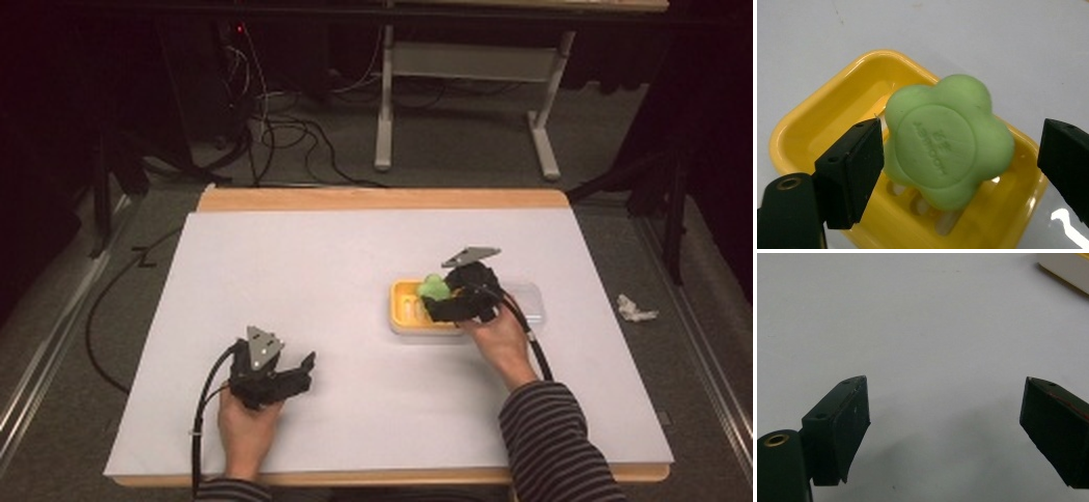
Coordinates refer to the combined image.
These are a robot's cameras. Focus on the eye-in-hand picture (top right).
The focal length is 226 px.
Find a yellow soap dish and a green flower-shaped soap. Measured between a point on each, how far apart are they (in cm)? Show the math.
Yellow soap dish: at (815, 129), depth ~ 13.1 cm
Green flower-shaped soap: at (947, 140), depth ~ 9.7 cm
Gap across the image ~ 7.6 cm
Depth gap = 13.1 - 9.7 = 3.4 cm
Straight-line distance = sqrt(gap across the image**2 + depth gap**2) = sqrt(7.6**2 + 3.4**2) = 8.3 cm
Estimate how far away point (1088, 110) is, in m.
0.178
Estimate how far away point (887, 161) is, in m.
0.095
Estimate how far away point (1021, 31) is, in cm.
21.1
